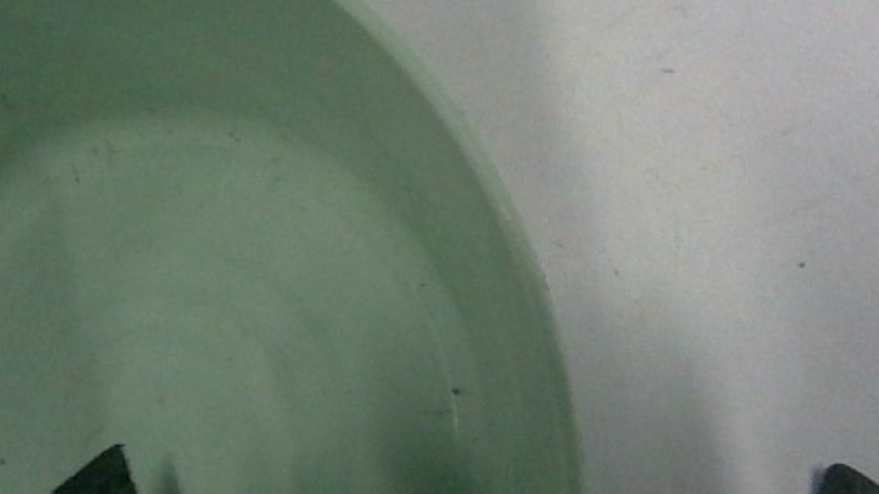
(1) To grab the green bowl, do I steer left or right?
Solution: Left.
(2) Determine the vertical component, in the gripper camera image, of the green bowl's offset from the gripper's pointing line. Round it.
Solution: Up by 2 centimetres.
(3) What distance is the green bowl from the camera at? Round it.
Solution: Approximately 13 centimetres.
